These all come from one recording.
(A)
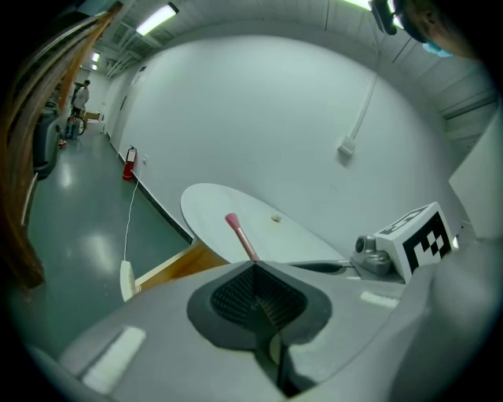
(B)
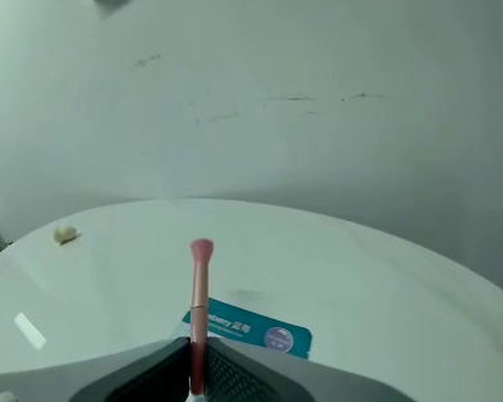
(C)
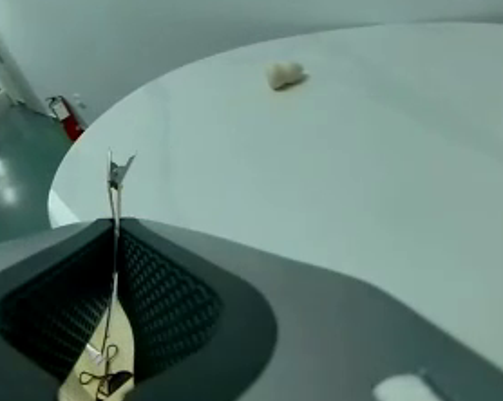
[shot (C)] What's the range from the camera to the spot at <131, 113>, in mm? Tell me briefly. Looks like 477 millimetres.
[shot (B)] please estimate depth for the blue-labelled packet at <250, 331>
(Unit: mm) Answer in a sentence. That's 143 millimetres.
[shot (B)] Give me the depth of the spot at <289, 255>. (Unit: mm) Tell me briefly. 242 millimetres from the camera.
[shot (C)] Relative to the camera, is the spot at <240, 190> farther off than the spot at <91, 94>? no
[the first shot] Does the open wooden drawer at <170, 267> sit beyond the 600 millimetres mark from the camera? no
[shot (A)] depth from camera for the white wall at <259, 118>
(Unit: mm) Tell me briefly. 689 millimetres or so.
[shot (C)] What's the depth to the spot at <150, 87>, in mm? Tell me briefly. 539 millimetres from the camera.
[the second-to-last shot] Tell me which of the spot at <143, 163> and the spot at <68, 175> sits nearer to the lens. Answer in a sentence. It's the spot at <143, 163>.
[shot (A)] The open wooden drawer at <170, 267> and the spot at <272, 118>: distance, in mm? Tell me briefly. Approximately 893 millimetres.
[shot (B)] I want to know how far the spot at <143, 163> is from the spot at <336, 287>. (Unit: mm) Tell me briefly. Close to 461 millimetres.
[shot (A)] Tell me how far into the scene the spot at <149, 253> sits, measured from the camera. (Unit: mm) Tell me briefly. Looks like 772 millimetres.
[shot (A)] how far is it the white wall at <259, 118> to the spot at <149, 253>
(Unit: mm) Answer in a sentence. I get 1348 millimetres.
